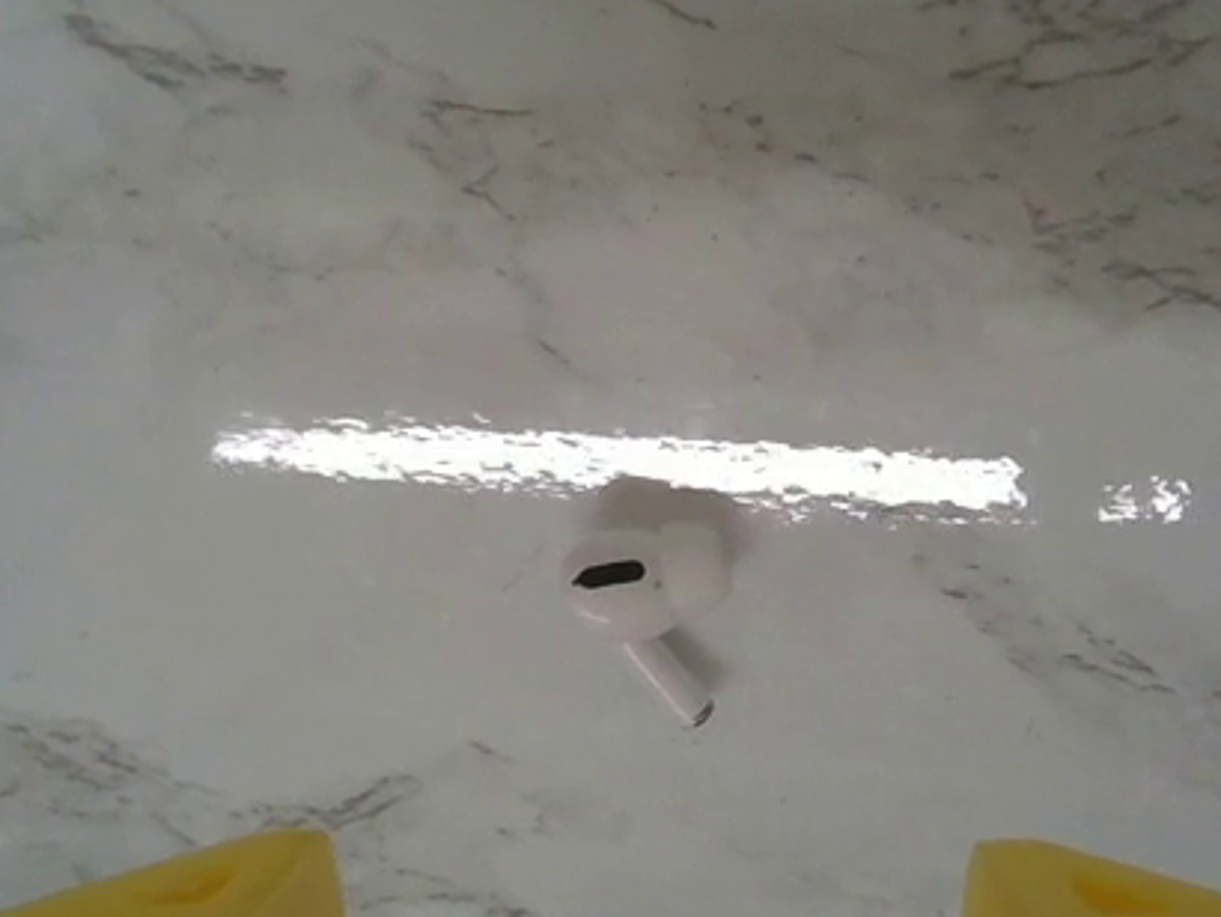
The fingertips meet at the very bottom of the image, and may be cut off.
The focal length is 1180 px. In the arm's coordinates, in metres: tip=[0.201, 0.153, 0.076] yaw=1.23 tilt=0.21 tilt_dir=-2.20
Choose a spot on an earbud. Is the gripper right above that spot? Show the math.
Earbud: at (641, 599)
Spot straight below the gripper: (760, 507)
Gap right in the picture ≈ -0.014 m
Gap up in the picture ≈ -0.010 m
Picture right, in the arm's axes = (cos(yaw), sin(yaw)) = (cos(1.23), sin(1.23)) = (0.334, 0.942)
Picture up, in the arm's axes = (-sin(yaw), cos(yaw)) = (-0.942, 0.334)
Move = gap right · picture right + gap up · picture up = -0.014 · (0.334, 0.942) + (-0.010) · (-0.942, 0.334) = (0.005, -0.017) m
New position = tip + move = (0.201, 0.153) + (0.005, -0.017) = (0.206, 0.136) m
Length of the move = √(0.005² + (-0.017)²) = 0.018 m
Lined up (within 0.02 m)? 0.018 < 0.02, so yes
